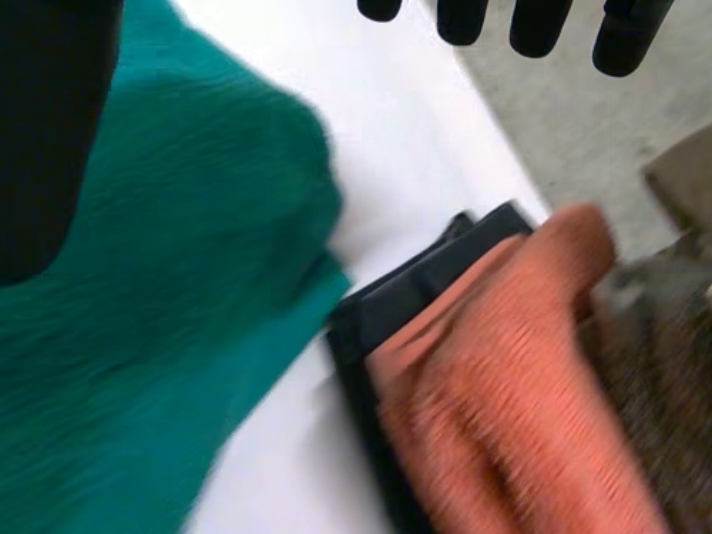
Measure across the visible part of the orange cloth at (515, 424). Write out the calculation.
Real size ~ 6.2 cm
Opposite edges: (397, 451), (605, 404)
Size in pixels = sqrt((605 - 397)**2 + (451 - 404)**2) = 213 px
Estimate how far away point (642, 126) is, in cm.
52.4
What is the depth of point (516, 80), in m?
0.564
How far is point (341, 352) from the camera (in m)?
0.215
